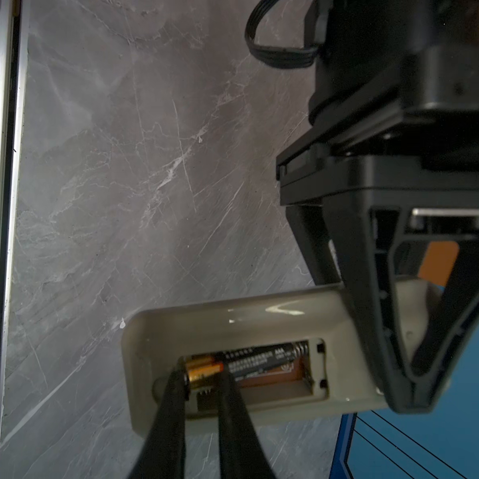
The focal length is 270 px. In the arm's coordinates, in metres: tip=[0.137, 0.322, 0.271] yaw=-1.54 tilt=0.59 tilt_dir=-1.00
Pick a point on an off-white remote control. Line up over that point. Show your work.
Off-white remote control: at (230, 319)
Where the gripper would land: (195, 375)
Error right in the image ≈ 0.016 m
Error up in the image ≈ 0.017 m
Image right, in the arm's axes = (cos(yaw), sin(yaw)) = (cos(-1.54), sin(-1.54)) = (0.031, -1.000)
Image up, in the arm's axes = (-sin(yaw), cos(yaw)) = (1.000, 0.031)
Move = error right × image right + error up × image up = 0.016 × (0.031, -1.000) + 0.017 × (1.000, 0.031) = (0.017, -0.015) m
Target = tip + move = (0.137, 0.322) + (0.017, -0.015) = (0.154, 0.307) m
Length of the move = √(0.017² + (-0.015)²) = 0.023 m
Lined up already (within 0.02 m)? 0.023 ≥ 0.02, so no
